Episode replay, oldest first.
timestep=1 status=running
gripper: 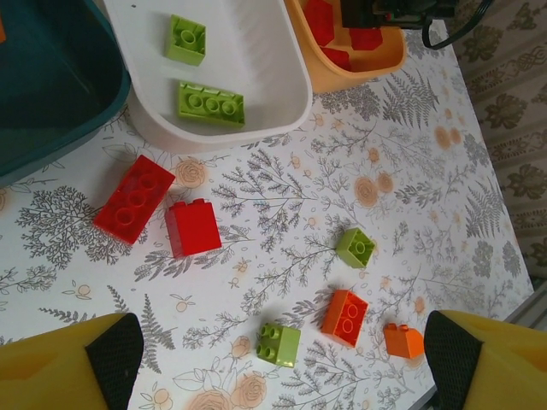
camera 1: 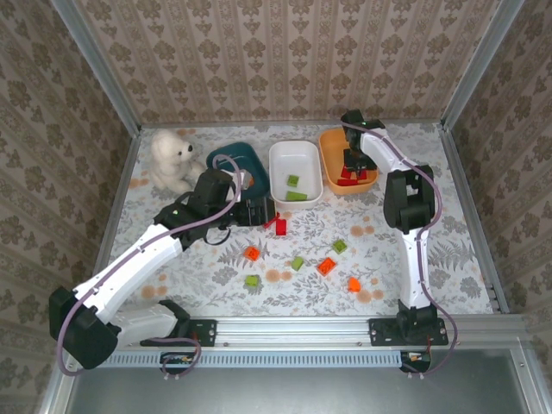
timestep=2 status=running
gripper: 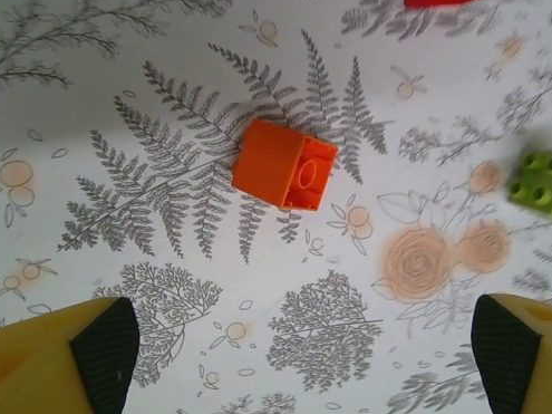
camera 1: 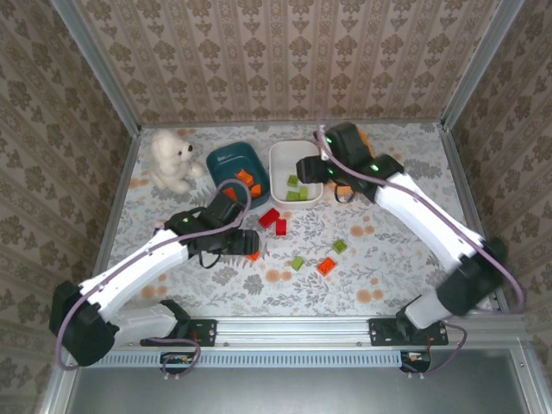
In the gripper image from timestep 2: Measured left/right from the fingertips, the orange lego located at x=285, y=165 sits 0.007 metres to the left.
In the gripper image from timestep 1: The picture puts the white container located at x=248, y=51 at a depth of 0.353 metres.
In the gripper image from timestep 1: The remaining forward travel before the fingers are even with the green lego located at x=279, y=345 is 0.130 metres.
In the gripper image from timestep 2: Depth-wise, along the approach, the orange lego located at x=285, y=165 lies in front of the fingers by 0.089 metres.
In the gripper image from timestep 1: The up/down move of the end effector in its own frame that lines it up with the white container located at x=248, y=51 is 0.065 metres up.
